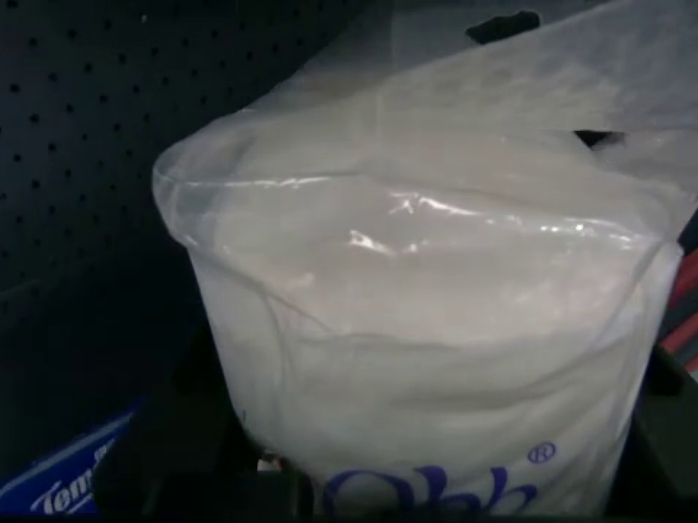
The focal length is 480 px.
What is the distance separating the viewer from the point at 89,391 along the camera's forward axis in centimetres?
41.6

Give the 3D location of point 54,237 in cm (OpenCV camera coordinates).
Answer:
(-26.3, -2.1, 43.8)

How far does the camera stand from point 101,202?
440 mm

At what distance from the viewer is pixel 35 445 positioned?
15.15 inches

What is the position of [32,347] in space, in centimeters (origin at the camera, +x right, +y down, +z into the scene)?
(-29.2, 8.0, 45.1)

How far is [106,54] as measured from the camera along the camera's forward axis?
37.4 centimetres

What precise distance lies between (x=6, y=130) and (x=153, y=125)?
0.341 feet

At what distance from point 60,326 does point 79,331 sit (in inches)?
0.85

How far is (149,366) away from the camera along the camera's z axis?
16.96 inches

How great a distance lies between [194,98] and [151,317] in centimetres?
21.0

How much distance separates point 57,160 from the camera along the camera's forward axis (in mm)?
401

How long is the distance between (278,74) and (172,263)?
22.0 centimetres

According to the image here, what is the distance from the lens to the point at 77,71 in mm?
371

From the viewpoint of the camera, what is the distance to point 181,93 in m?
0.419

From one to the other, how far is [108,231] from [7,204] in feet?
0.262

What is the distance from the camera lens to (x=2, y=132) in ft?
1.215

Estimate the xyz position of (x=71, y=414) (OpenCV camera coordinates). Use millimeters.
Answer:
(-230, 127, 403)

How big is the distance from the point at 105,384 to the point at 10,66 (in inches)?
10.13
